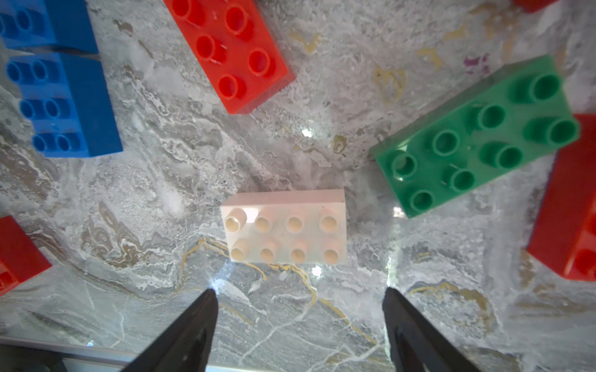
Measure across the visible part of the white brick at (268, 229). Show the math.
Physical size ≈ 6.3 cm
Edges: (224, 231), (346, 226)
Size in the image = √((346 - 224)² + (231 - 226)²) = 122 px
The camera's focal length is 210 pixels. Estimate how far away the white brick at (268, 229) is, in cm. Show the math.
Distance from the camera = focal length × physical size / size in the image = 210 × 6.3 / 122 = 10.8 cm
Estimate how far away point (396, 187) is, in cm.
8.9
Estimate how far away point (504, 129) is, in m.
0.077
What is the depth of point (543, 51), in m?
0.085
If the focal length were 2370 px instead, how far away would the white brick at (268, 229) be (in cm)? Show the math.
Distance from the camera = focal length × physical size / size in the image = 2370 × 6.3 / 122 = 122.4 cm
